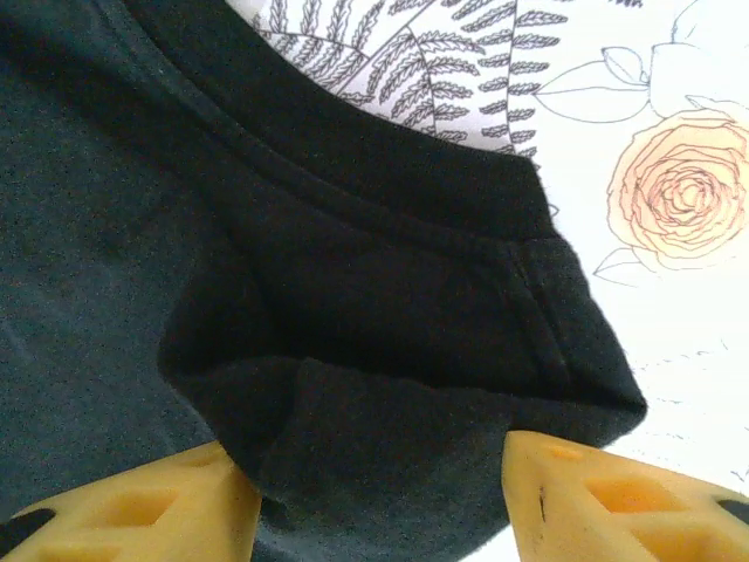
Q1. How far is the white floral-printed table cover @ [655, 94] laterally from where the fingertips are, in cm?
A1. right by 6.3 centimeters

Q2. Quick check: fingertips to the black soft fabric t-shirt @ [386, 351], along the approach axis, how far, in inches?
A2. 1.0 inches

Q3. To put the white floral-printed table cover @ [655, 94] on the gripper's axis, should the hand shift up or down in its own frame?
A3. up

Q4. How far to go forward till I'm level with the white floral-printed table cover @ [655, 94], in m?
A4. 0.043 meters

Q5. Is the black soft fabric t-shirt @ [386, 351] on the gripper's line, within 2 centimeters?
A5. yep

